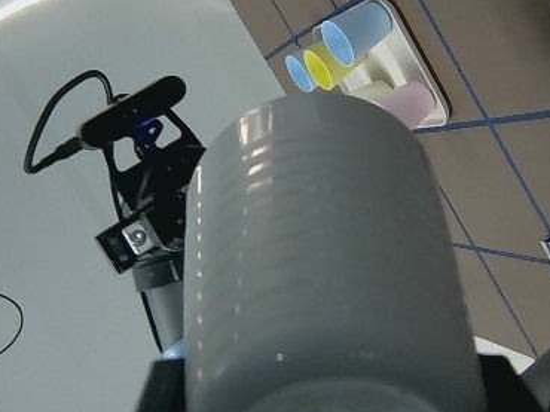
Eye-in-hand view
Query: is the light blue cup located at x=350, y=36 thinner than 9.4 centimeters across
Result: Yes.
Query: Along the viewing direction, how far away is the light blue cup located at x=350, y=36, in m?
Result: ~0.994 meters.
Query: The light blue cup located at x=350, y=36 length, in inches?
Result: ~4.0 inches.
